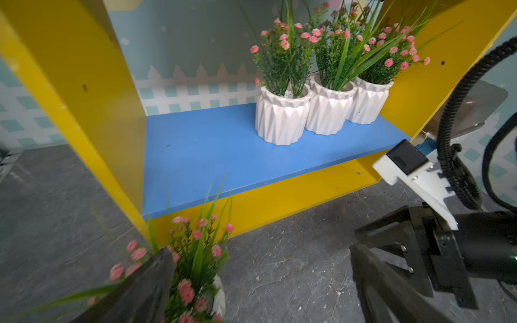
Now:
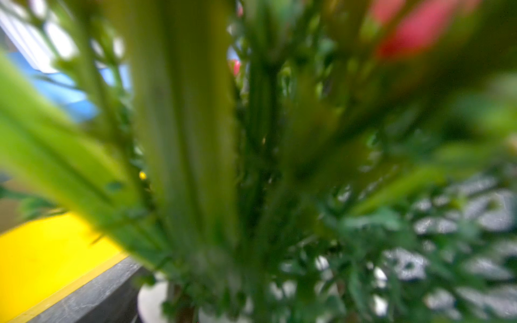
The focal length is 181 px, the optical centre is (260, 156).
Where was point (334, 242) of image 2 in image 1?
moved
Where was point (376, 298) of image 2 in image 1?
moved
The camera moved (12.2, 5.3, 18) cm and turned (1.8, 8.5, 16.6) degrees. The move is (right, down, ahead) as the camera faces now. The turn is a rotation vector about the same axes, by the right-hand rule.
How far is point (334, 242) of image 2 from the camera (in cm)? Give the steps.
Same point in image 1: it moved, so can't triangulate
Estimated depth ≈ 5.5 cm
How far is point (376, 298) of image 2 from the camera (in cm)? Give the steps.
Same point in image 1: it moved, so can't triangulate
Estimated depth ≈ 6.2 cm
